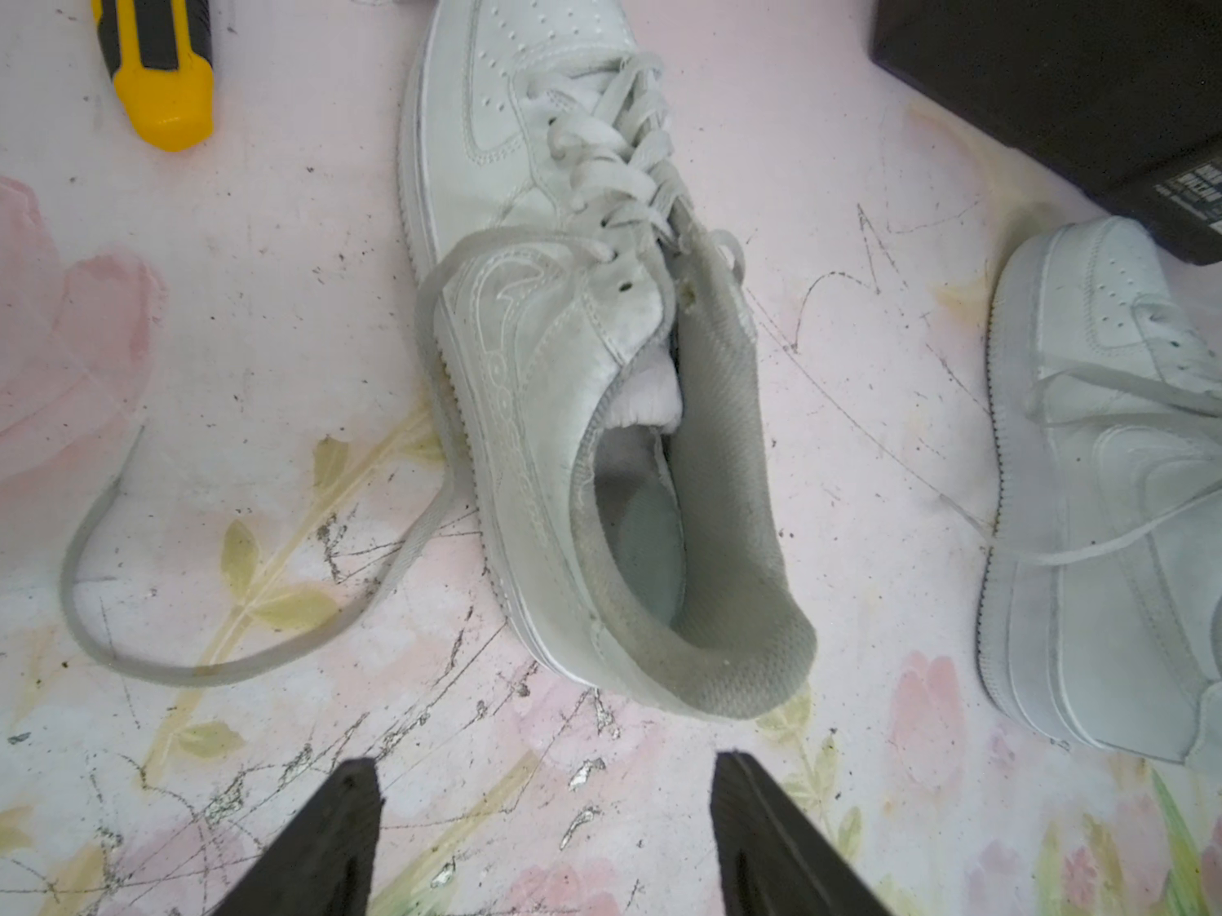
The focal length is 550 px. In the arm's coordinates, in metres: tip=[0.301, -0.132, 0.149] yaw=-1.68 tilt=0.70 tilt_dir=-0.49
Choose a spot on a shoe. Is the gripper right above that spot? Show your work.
Shoe: pixel (1168, 515)
Where the gripper would land: (447, 669)
Gap right in the image ≈ 0.310 m
Gap up in the image ≈ 0.057 m
Image right, in the arm's axes = (cos(yaw), sin(yaw)) = (cos(-1.68), sin(-1.68)) = (-0.109, -0.994)
Image up, in the arm's axes = (-sin(yaw), cos(yaw)) = (0.994, -0.109)
Move = gap right * image right + gap up * image up = 0.310 * (-0.109, -0.994) + 0.057 * (0.994, -0.109) = (0.023, -0.314) m
Goal = tip + move = (0.301, -0.132) + (0.023, -0.314) = (0.324, -0.446) m
Length of the move = sqrt(0.023^2 + (-0.314)^2) = 0.315 m
Lined up (within 0.02 m)? 0.315 >= 0.02, so no
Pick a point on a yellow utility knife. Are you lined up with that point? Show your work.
Yellow utility knife: pixel (157, 46)
Where the gripper would land: (447, 669)
Gap right in the image ≈ -0.110 m
Gap up in the image ≈ 0.207 m
Image right, in the arm's axes = (cos(yaw), sin(yaw)) = (cos(-1.68), sin(-1.68)) = (-0.109, -0.994)
Image up, in the arm's axes = (-sin(yaw), cos(yaw)) = (0.994, -0.109)
Move = gap right * image right + gap up * image up = -0.110 * (-0.109, -0.994) + 0.207 * (0.994, -0.109) = (0.218, 0.087) m
Goal = tip + move = (0.301, -0.132) + (0.218, 0.087) = (0.519, -0.045) m
Length of the move = sqrt(0.218^2 + 0.087^2) = 0.235 m
Lined up (within 0.02 m)? 0.235 >= 0.02, so no
